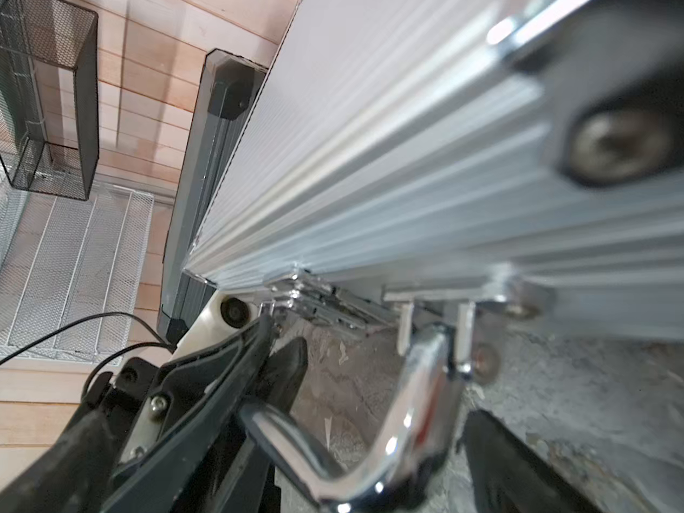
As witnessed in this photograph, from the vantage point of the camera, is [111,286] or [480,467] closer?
[480,467]

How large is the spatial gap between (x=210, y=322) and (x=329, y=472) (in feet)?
0.480

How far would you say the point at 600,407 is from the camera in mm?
128

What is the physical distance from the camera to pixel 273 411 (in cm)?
11.9

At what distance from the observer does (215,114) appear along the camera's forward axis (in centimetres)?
32.1

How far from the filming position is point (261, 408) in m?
0.123

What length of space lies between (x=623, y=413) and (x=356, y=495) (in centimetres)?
9.3

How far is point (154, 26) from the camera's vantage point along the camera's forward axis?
19.81 inches

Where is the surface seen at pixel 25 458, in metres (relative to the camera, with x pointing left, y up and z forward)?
(0.564, -0.336, 0.599)

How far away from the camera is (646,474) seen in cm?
11.7

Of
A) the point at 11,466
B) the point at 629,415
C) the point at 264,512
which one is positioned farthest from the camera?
the point at 11,466

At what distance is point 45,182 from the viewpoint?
0.615m

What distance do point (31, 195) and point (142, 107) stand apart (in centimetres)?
27.9

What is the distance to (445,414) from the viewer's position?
0.073m

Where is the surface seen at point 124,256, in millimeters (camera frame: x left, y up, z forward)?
(451, 0, 696)

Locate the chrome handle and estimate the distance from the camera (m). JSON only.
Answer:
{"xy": [399, 412], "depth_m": 0.073}

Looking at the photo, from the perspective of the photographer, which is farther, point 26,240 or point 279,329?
point 26,240

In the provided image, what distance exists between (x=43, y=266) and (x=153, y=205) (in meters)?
0.244
